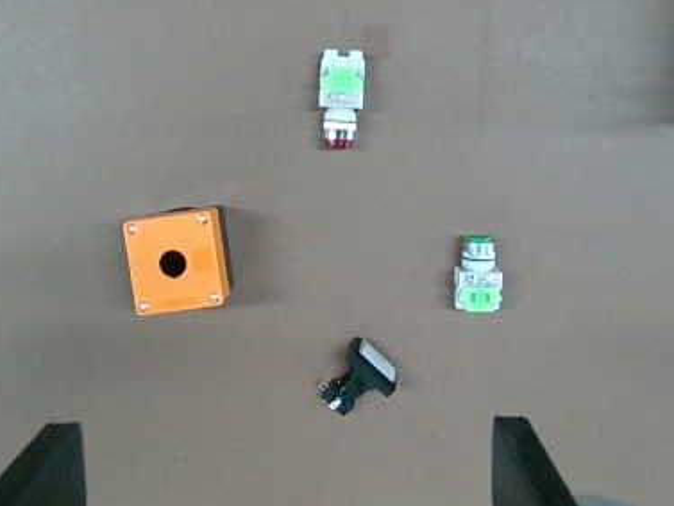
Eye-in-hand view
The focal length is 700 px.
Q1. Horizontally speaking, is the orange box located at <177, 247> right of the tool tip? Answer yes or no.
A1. no

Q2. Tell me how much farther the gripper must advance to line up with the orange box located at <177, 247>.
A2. 0.389 meters

